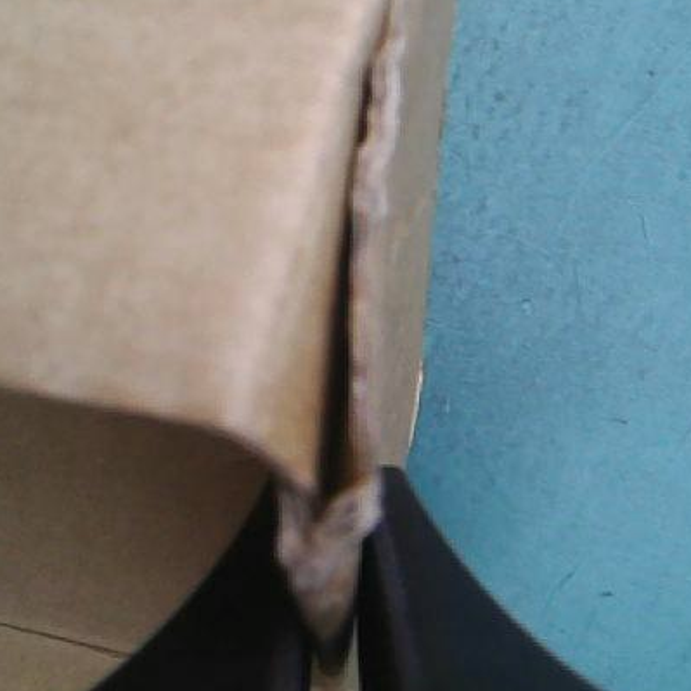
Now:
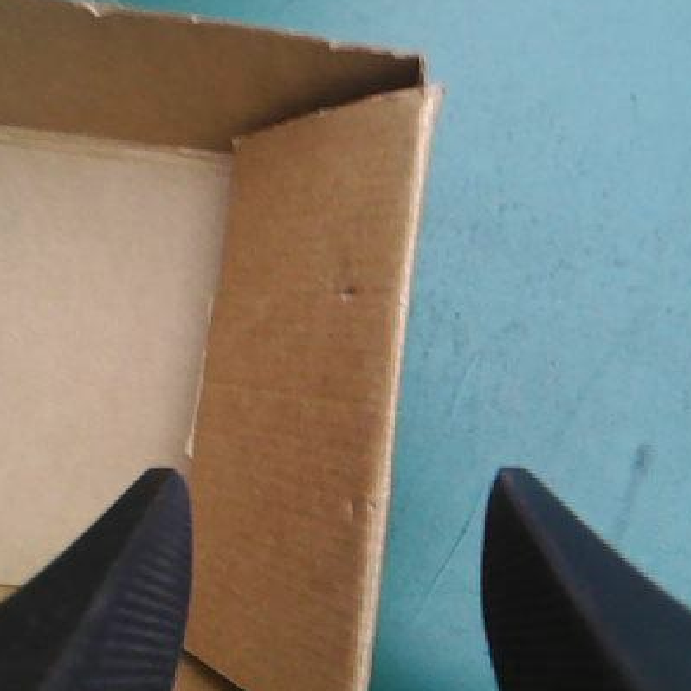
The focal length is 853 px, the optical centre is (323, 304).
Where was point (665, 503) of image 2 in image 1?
out of view
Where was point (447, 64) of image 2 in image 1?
out of view
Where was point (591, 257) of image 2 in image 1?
out of view
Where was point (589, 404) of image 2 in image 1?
out of view
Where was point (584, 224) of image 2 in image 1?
out of view
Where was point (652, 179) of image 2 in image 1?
out of view
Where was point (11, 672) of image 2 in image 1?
on the gripper
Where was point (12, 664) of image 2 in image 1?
on the gripper
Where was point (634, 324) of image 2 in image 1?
out of view
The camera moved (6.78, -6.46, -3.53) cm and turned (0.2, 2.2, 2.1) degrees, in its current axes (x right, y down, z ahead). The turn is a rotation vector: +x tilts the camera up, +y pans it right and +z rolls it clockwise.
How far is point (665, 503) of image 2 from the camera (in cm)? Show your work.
Same point in image 1: out of view, so can't triangulate
Depth by eye ≈ 32.2 cm
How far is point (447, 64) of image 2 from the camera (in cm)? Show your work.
Same point in image 1: out of view, so can't triangulate
Depth by eye ≈ 34.7 cm
